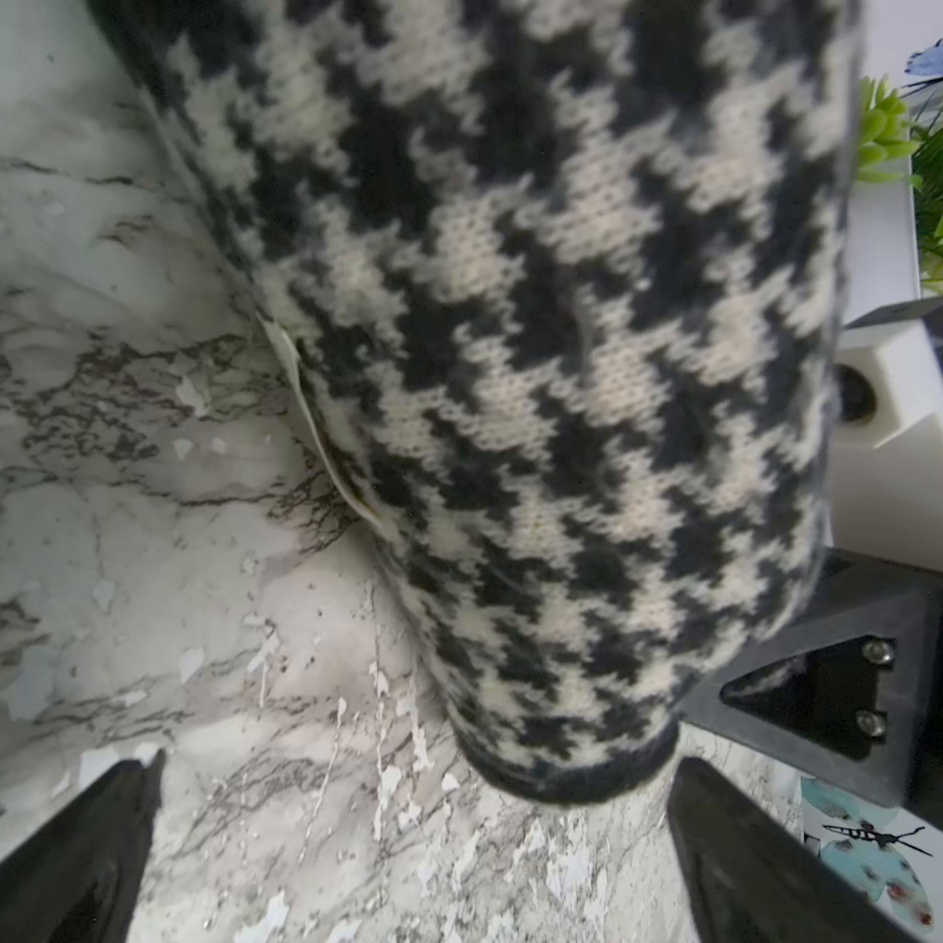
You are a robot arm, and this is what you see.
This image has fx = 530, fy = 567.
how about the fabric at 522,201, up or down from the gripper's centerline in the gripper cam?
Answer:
Up.
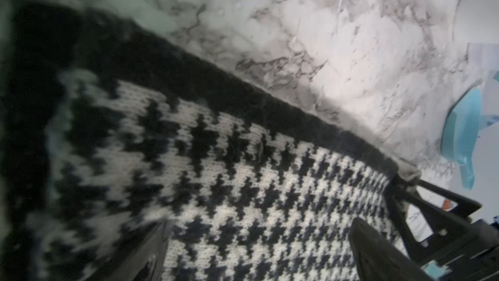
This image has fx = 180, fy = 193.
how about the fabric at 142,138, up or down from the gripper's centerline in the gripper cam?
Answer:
Up.
